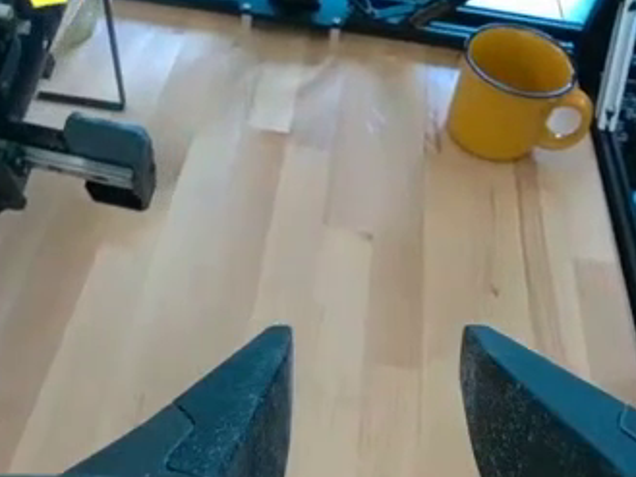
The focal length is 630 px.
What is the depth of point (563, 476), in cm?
7.0
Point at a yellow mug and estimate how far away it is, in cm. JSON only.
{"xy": [507, 101], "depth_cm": 59.9}
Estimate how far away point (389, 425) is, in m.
0.47
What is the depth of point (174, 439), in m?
0.07
